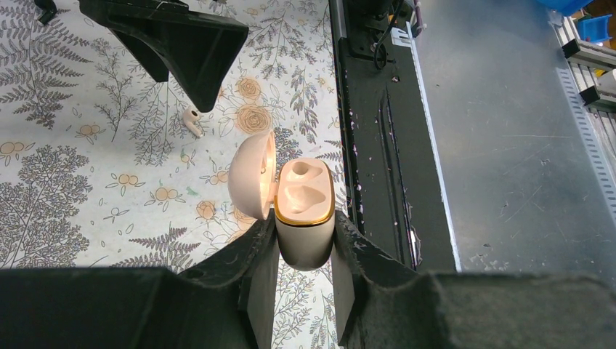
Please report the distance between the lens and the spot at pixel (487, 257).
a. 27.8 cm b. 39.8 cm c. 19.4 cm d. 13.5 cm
b.
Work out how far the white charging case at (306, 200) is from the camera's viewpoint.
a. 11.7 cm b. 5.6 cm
a.
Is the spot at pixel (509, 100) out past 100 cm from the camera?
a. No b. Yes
a.
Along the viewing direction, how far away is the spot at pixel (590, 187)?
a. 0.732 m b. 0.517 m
b.
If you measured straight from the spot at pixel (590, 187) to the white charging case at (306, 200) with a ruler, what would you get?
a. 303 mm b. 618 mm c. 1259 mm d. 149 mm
b.
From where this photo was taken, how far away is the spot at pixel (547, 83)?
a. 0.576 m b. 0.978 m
a.
